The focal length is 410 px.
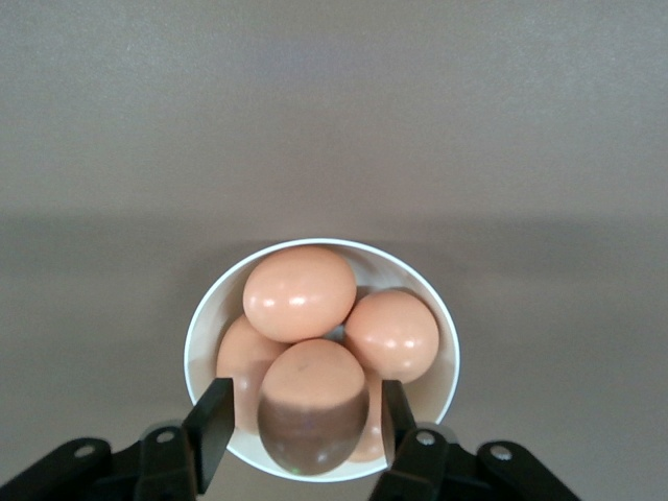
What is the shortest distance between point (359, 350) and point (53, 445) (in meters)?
0.20

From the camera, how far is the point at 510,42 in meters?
0.18

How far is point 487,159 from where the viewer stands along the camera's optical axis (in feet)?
0.64

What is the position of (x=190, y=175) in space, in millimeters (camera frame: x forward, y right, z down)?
(195, -71, -37)

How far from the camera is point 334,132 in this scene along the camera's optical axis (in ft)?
0.62

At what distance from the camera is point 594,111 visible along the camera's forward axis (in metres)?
0.19

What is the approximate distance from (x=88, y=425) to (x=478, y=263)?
0.24m

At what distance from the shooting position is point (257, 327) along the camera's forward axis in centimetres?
16.7

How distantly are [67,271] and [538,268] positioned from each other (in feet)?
0.80

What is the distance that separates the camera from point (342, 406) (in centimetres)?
14.6

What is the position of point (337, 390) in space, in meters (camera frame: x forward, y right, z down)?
(0.148, 0.000, 0.051)

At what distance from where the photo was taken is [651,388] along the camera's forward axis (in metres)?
0.23

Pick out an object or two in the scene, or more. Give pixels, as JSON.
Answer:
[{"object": "round white bowl", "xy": [415, 395]}]

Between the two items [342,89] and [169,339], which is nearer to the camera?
[342,89]

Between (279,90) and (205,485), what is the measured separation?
160 mm

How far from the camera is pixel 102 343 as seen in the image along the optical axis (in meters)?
0.22

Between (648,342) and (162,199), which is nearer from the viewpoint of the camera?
(162,199)

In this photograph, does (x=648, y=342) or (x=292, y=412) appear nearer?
(x=292, y=412)
